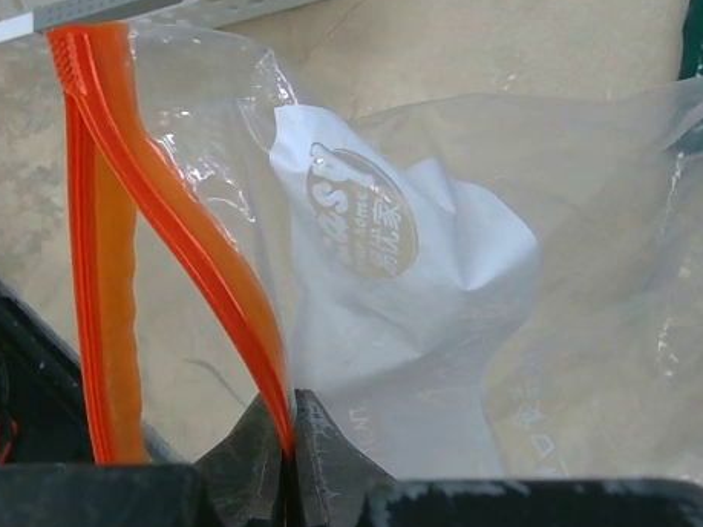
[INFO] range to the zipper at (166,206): 10.0 centimeters
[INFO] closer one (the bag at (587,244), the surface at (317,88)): The bag at (587,244)
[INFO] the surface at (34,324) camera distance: 41.5 centimeters
